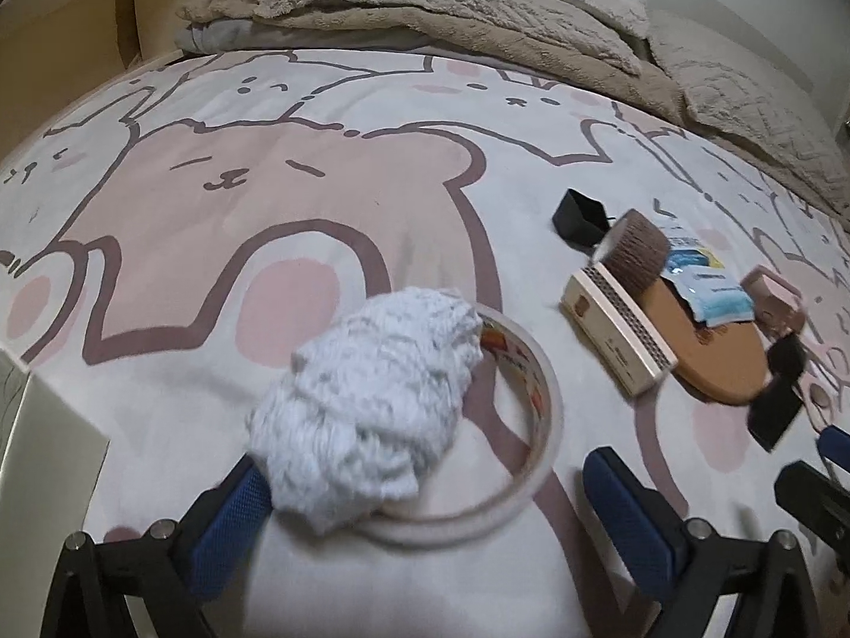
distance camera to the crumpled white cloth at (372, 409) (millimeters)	78
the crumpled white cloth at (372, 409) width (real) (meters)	0.045
